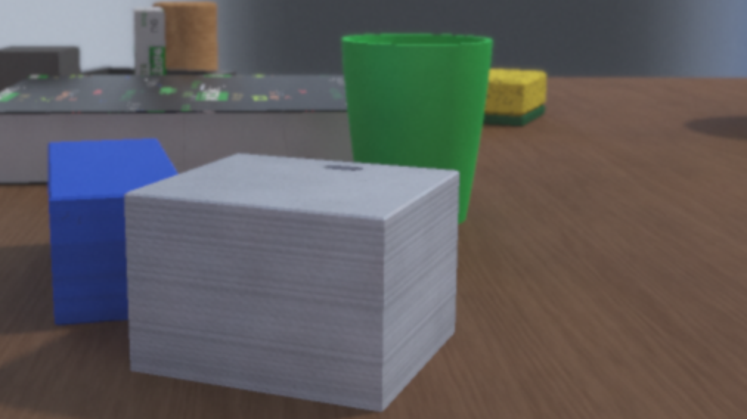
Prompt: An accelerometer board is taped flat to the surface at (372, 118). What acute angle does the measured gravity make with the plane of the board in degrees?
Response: 7

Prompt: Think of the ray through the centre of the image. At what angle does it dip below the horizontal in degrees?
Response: 13

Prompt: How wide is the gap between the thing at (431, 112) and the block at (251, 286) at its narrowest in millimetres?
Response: 89

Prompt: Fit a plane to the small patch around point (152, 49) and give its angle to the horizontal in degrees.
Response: 90

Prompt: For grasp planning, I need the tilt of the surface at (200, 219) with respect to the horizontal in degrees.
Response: 90

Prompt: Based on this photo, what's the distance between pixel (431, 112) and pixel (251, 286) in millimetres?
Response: 148

